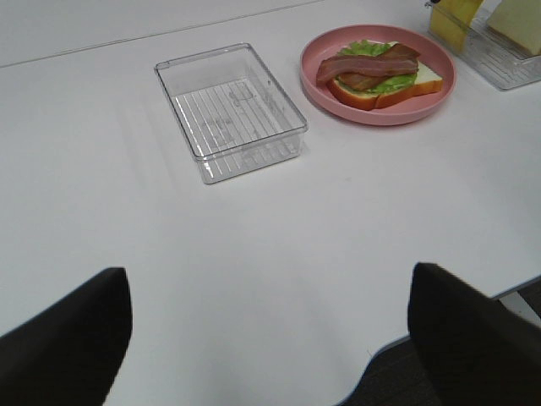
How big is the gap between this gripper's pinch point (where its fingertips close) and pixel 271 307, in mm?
269

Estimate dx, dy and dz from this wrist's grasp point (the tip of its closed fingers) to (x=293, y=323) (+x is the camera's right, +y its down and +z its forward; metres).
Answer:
(0.022, 0.090, 0.247)

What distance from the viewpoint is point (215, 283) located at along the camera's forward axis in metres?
0.393

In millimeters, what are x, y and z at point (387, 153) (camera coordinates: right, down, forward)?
(143, -37, 505)

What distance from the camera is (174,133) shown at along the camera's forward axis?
0.530m

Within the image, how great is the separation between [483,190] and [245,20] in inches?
18.36

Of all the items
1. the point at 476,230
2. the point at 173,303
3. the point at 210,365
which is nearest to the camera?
the point at 210,365

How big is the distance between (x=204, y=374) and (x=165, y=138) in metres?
0.291

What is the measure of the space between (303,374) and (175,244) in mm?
175

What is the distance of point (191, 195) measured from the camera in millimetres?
464

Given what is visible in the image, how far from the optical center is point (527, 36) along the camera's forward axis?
0.623 m

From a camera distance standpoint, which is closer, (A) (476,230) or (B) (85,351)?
(B) (85,351)

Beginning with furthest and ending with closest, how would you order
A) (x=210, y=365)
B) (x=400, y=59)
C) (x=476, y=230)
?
(x=400, y=59)
(x=476, y=230)
(x=210, y=365)

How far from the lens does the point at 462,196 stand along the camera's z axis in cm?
46.1

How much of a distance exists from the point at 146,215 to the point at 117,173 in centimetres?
7.4

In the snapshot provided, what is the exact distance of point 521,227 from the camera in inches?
17.07

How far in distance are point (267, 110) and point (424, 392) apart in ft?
2.665

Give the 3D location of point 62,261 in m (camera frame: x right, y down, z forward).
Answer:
(-0.201, 0.075, 0.410)

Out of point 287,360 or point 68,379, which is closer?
point 68,379

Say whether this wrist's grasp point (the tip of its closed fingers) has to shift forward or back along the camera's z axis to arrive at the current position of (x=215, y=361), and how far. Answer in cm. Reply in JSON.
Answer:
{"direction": "forward", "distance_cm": 22.6}

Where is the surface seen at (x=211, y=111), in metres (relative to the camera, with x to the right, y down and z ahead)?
(-0.077, -0.098, 0.558)

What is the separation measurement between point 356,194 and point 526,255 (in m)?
0.173

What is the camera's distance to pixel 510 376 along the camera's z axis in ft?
0.248

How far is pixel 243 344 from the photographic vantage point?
1.169 ft

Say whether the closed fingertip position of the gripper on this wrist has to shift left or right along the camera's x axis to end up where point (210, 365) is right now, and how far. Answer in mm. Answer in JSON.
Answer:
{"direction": "left", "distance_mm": 48}

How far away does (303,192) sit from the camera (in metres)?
0.466

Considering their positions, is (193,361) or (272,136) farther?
(272,136)
